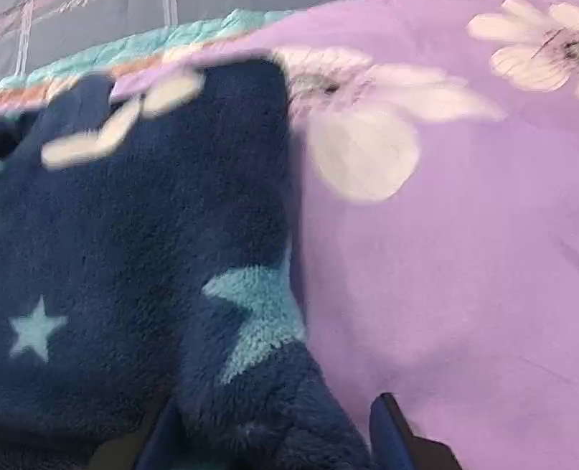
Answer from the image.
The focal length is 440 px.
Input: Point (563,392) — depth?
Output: 3.8 inches.
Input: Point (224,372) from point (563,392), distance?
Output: 3.6 inches.
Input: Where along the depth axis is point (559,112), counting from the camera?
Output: 11.1 inches.
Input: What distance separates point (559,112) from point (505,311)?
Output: 9.6 inches.
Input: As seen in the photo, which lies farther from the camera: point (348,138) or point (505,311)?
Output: Point (348,138).
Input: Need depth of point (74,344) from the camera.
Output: 4.7 inches.
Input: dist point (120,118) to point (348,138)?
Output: 4.2 inches.
